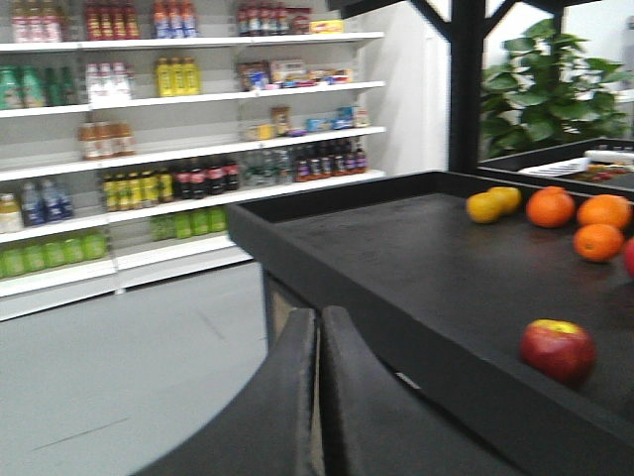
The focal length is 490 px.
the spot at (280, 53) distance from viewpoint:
3.17 m
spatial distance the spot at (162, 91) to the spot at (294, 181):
0.96 m
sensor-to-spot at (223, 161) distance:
3.09 m
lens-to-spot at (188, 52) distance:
2.91 m
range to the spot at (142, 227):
3.02 m
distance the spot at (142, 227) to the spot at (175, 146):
0.54 m
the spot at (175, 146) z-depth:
3.01 m
